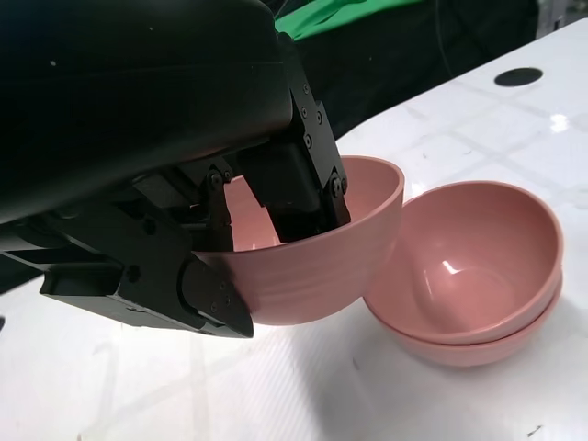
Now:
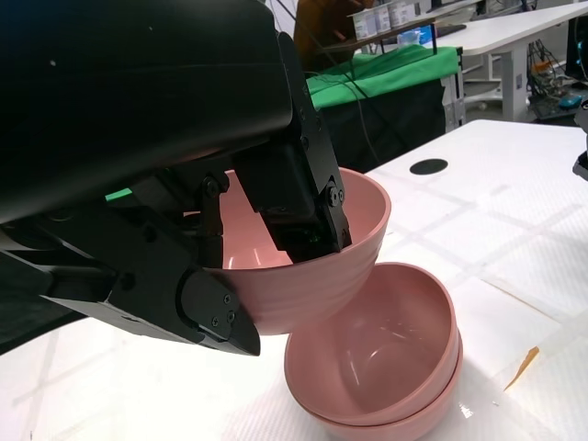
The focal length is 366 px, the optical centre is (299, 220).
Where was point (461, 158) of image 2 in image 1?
[558, 68]
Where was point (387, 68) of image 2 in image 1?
out of view
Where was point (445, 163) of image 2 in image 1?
[538, 73]
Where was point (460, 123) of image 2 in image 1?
[556, 26]
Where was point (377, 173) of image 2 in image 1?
[452, 84]
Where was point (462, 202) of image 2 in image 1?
[558, 119]
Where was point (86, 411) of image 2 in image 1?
hidden
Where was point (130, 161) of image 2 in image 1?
on the gripper
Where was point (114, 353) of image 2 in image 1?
hidden
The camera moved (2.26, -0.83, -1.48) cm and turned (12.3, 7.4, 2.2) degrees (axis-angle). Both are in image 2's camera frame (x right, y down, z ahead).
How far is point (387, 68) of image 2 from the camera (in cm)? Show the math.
Same point in image 1: out of view, so can't triangulate
Depth by eye ≈ 98.1 cm
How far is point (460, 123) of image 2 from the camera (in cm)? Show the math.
Same point in image 1: (556, 26)
Lens distortion: small
Without the rotation = (556, 26) rotated by (-12.3, -7.4, -2.2) degrees = (469, 120)
Disparity in x = 469 - 460 = 9 px, too small to triangulate
Depth by eye ≈ 107.0 cm
